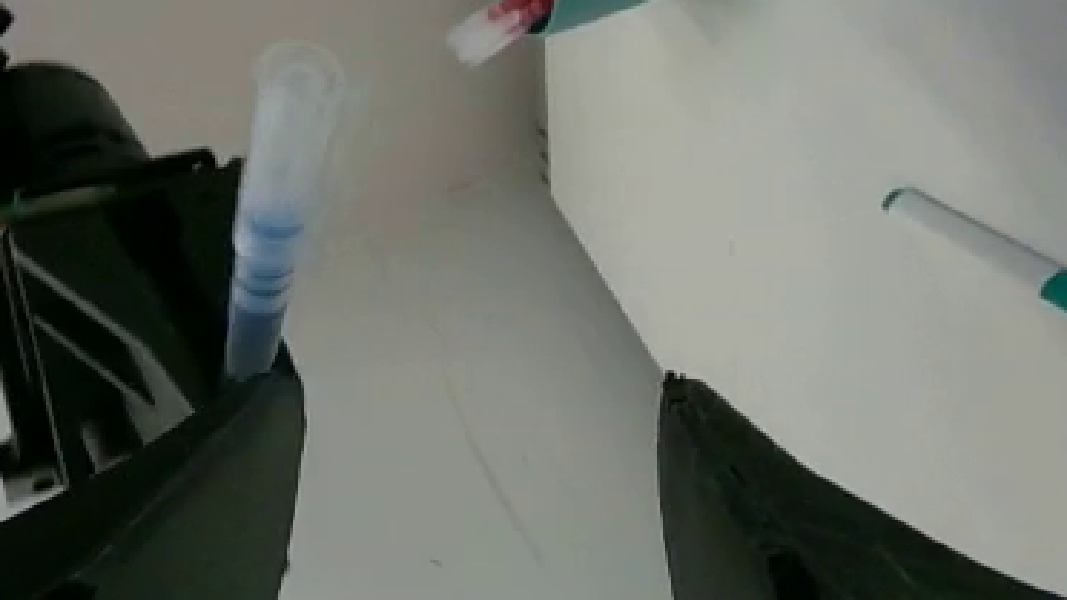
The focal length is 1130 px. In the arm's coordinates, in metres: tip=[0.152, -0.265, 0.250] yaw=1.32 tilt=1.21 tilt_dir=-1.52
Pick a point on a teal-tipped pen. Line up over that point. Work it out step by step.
Teal-tipped pen: pixel (1013, 268)
Going straight down, the gripper lands: right of the image
Gap right in the image ≈ -0.044 m
Gap up in the image ≈ -0.233 m
Image right, in the arm's axes = (cos(yaw), sin(yaw)) = (cos(1.32), sin(1.32)) = (0.248, 0.969)
Image up, in the arm's axes = (-sin(yaw), cos(yaw)) = (-0.969, 0.248)
Move = gap right × image right + gap up × image up = -0.044 × (0.248, 0.969) + (-0.233) × (-0.969, 0.248) = (0.215, -0.100) m
Target = tip + move = (0.152, -0.265) + (0.215, -0.100) = (0.367, -0.365) m
Distance to move = √(0.215² + (-0.100)²) = 0.237 m
Already lined up (within 0.02 m)? 0.237 ≥ 0.02, so no
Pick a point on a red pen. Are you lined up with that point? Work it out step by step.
Red pen: pixel (506, 18)
Going straight down, the gripper lands: right of the image
Gap right in the image ≈ -0.281 m
Gap up in the image ≈ -0.324 m
Image right, in the arm's axes = (cos(yaw), sin(yaw)) = (cos(1.32), sin(1.32)) = (0.248, 0.969)
Image up, in the arm's axes = (-sin(yaw), cos(yaw)) = (-0.969, 0.248)
Move = gap right × image right + gap up × image up = -0.281 × (0.248, 0.969) + (-0.324) × (-0.969, 0.248) = (0.244, -0.353) m
Target = tip + move = (0.152, -0.265) + (0.244, -0.353) = (0.396, -0.618) m
Distance to move = √(0.244² + (-0.353)²) = 0.429 m
Lined up (within 0.02 m)? 0.429 ≥ 0.02, so no
